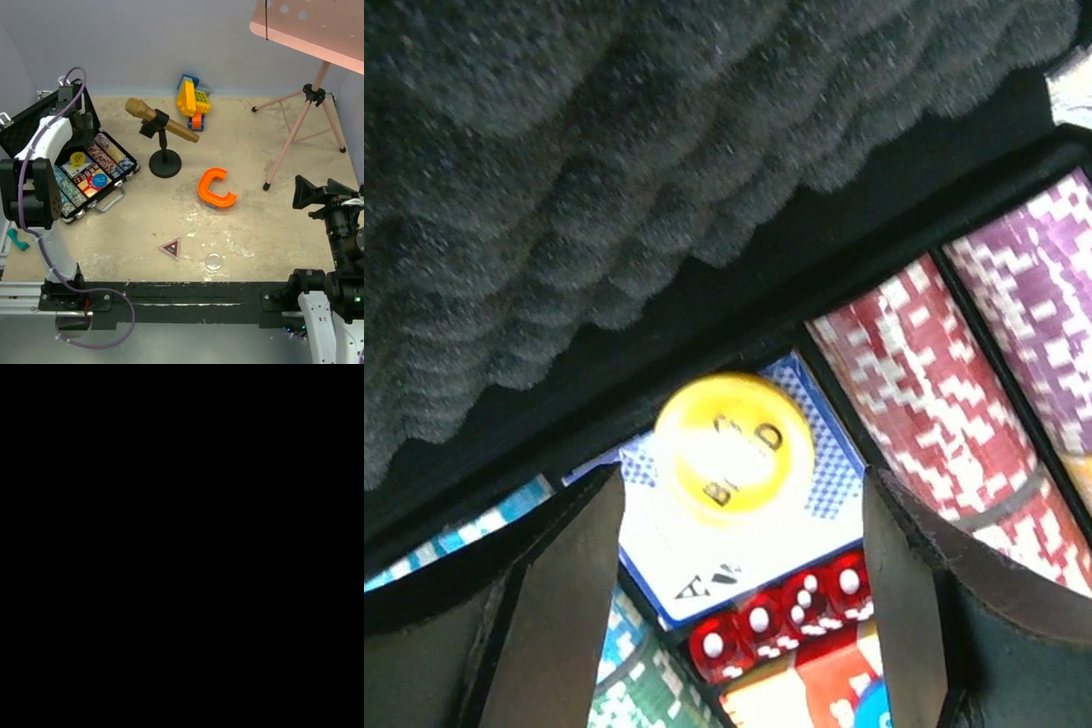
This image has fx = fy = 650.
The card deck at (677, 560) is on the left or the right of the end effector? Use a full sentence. In the photo, the card deck at (677, 560) is found to the left of the gripper.
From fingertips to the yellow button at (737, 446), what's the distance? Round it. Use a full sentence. The gap between the jaw tips and the yellow button at (737, 446) is about 2 in.
